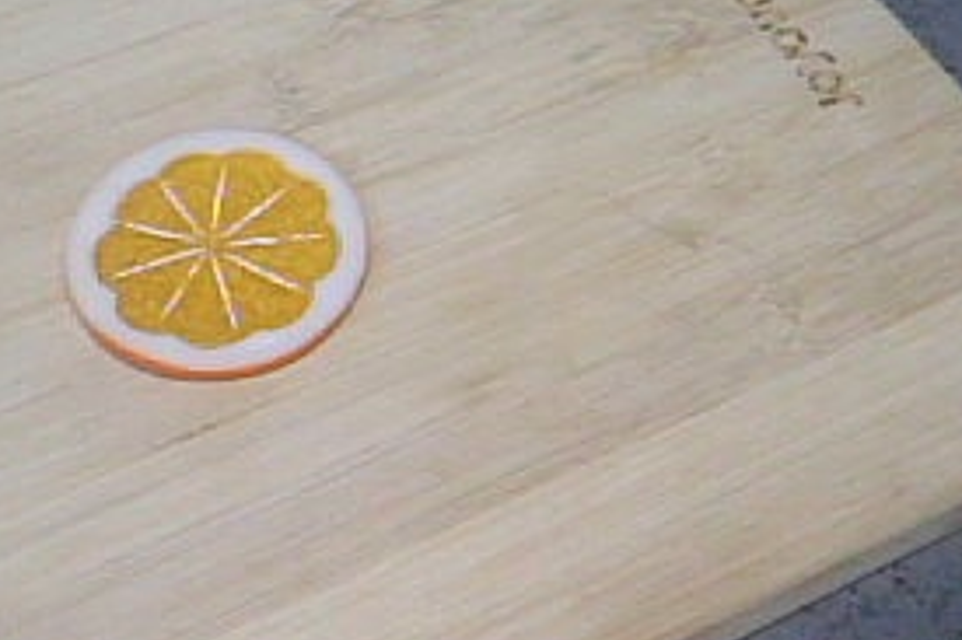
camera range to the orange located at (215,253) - 32.7 cm
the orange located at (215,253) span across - 5.6 cm
